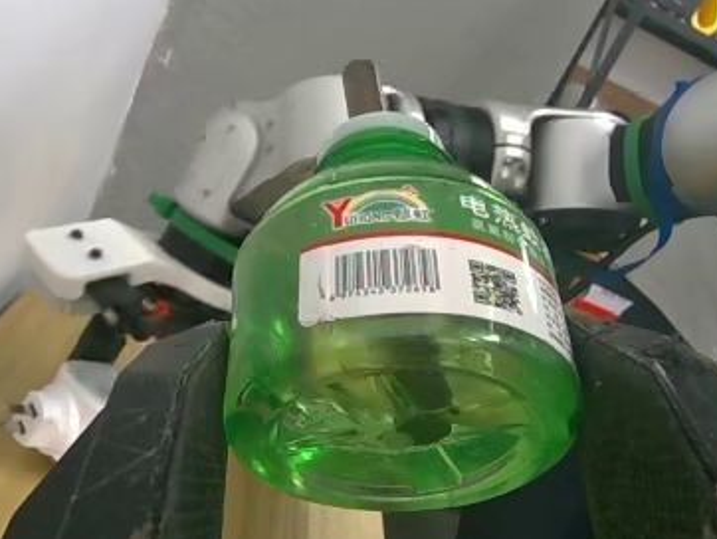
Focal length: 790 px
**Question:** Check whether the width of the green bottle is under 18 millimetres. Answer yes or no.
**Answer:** no

